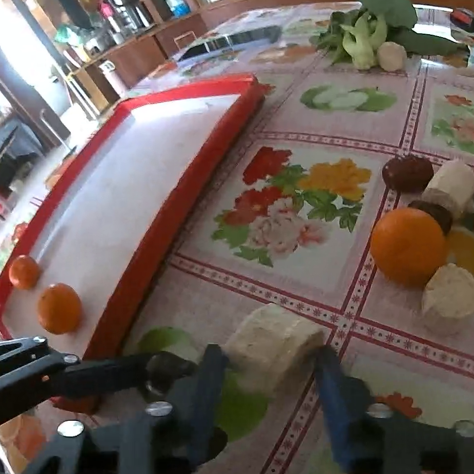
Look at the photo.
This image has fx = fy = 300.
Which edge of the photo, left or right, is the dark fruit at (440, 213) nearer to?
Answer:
Right.
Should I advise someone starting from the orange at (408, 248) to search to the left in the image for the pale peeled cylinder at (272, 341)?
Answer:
Yes.
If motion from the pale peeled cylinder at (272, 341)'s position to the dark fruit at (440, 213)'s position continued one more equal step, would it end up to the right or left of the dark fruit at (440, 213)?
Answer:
Right.
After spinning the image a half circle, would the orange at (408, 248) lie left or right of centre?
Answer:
Left.
